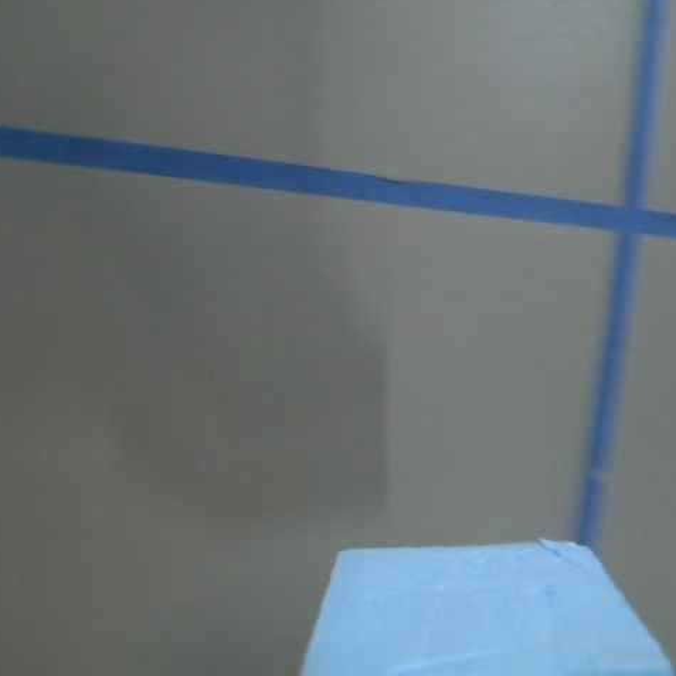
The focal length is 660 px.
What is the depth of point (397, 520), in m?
0.250
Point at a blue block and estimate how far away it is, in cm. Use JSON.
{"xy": [573, 608], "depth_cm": 15.3}
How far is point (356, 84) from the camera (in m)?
0.241
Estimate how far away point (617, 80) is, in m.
0.260
